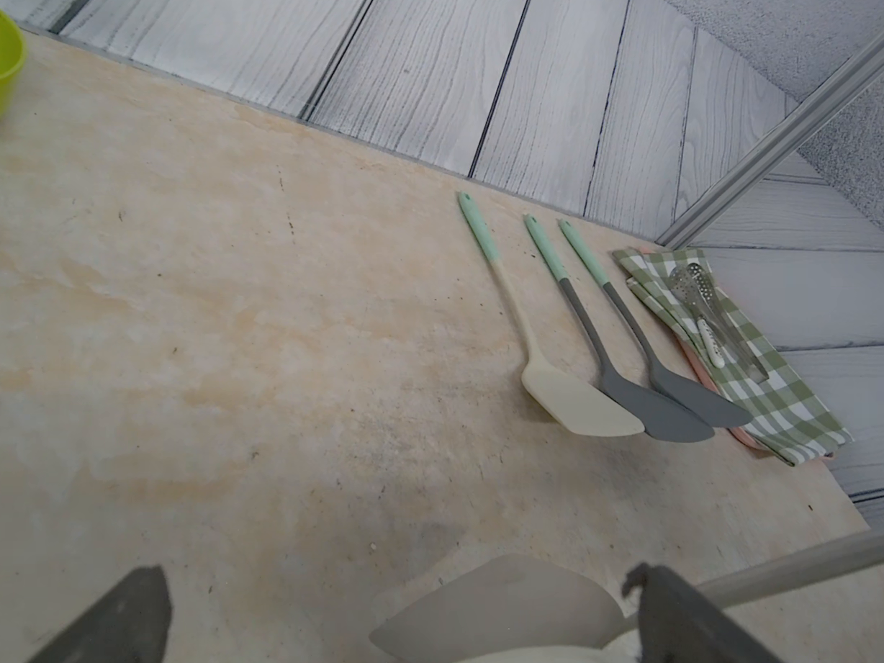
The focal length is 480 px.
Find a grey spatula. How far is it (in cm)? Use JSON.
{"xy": [723, 415], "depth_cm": 49.5}
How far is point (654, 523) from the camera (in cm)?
40.0
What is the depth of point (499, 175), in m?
0.649
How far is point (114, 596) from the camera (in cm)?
8.1
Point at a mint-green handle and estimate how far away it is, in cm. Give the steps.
Location: (530, 222)
Endpoints: (526, 215), (563, 278)
Size in pixels = sqrt((563 - 526)^2 + (278 - 215)^2) = 73 px
Real size: about 9.1 cm
Depth = focal length * real size / size in pixels = 480 * 9.1 / 73 = 59.8 cm
